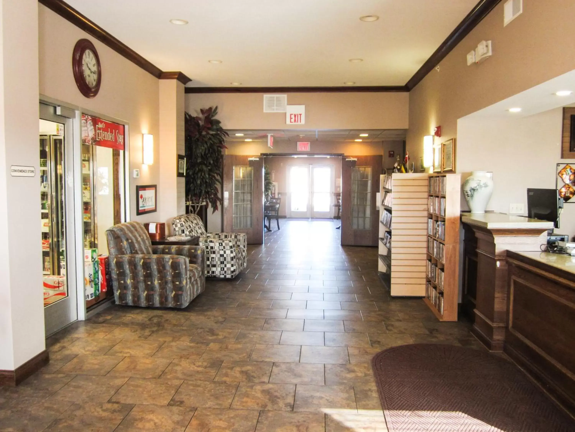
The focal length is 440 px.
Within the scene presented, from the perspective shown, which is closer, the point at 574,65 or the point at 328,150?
the point at 574,65

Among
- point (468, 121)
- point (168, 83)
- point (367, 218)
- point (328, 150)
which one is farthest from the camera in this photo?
point (328, 150)

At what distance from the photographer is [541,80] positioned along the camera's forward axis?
10.5ft

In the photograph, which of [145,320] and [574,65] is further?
[145,320]

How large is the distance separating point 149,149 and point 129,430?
4.25m

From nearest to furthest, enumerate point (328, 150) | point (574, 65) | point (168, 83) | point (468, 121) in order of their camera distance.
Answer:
1. point (574, 65)
2. point (468, 121)
3. point (168, 83)
4. point (328, 150)

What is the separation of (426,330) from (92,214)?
12.3 ft

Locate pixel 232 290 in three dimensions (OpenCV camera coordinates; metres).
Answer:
(-0.74, 0.99, 5.88)

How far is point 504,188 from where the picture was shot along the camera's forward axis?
4.96 metres

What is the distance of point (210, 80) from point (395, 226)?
12.9 feet

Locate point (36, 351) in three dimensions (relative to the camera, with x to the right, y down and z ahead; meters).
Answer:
(-1.91, 1.03, 3.36)

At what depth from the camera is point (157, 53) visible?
5.73 metres

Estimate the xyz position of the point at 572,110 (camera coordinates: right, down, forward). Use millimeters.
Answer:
(3175, -1177, 4906)

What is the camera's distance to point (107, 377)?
324cm

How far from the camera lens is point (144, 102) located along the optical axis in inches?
243

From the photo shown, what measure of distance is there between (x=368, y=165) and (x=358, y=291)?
4745mm

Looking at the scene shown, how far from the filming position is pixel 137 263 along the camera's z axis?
15.8 ft

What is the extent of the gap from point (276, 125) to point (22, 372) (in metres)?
5.62

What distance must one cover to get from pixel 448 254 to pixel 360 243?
212 inches

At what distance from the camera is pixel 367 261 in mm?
8008

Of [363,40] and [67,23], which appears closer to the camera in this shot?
[67,23]

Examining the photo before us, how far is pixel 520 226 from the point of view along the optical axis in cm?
368

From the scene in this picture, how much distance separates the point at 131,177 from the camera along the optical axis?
5.66m
